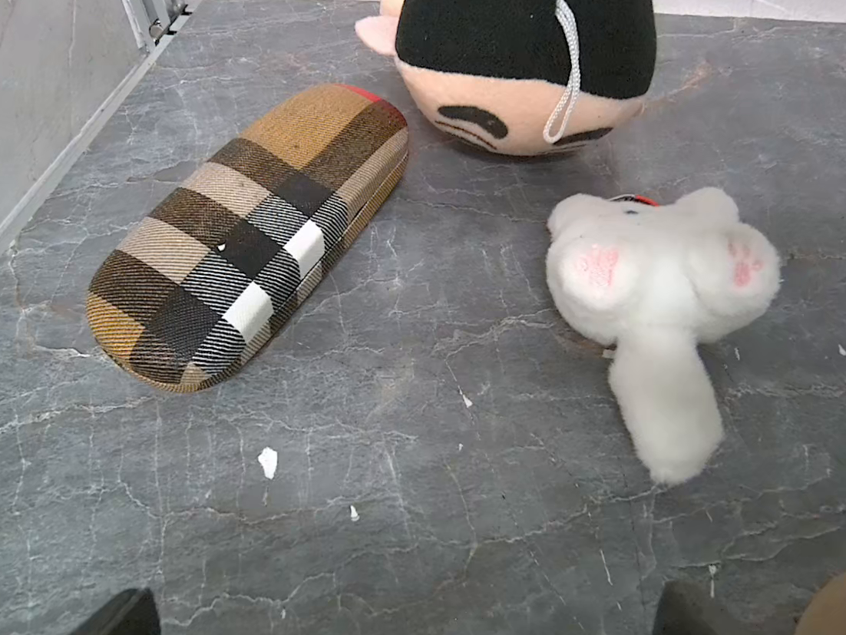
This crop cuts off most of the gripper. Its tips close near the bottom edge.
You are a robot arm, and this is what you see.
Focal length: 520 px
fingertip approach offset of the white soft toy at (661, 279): 0.094 metres
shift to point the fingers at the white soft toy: 0.082 metres right / 0.028 metres up
